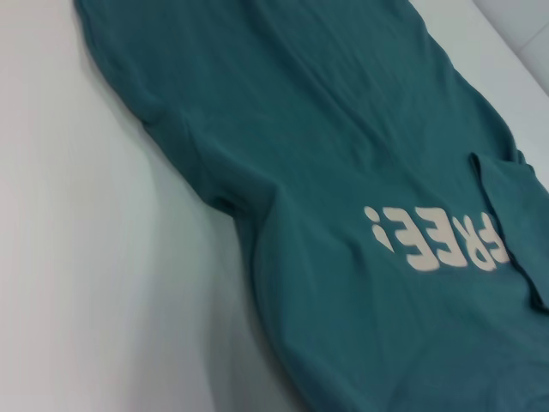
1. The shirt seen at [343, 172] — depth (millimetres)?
Around 385 mm.
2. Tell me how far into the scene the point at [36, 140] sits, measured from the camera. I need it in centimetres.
Maybe 25 cm.
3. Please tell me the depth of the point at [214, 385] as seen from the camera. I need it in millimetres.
It's 226 mm away.
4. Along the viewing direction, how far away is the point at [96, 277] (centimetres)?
It's about 23 cm away.
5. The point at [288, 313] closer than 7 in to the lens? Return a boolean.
False
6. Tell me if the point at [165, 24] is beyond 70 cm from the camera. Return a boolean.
False
